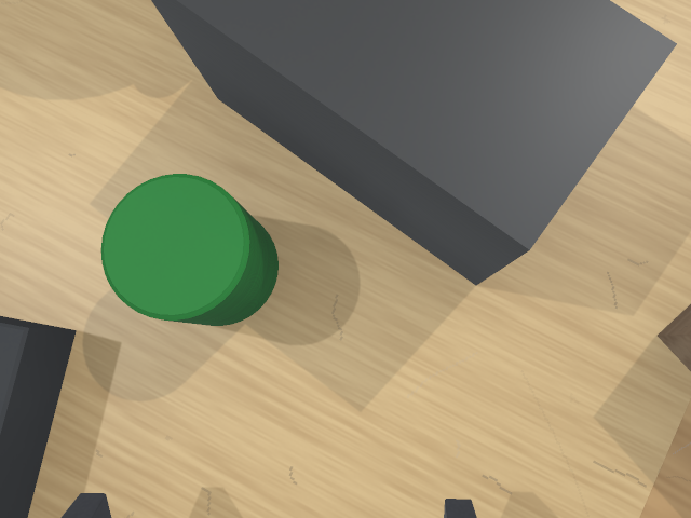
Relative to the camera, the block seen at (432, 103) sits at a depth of 11 cm.
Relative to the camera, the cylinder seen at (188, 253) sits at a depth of 14 cm.
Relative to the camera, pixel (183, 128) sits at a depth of 18 cm.
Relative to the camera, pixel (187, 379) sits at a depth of 17 cm.
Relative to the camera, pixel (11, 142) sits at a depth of 19 cm.
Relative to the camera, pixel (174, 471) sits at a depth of 17 cm.
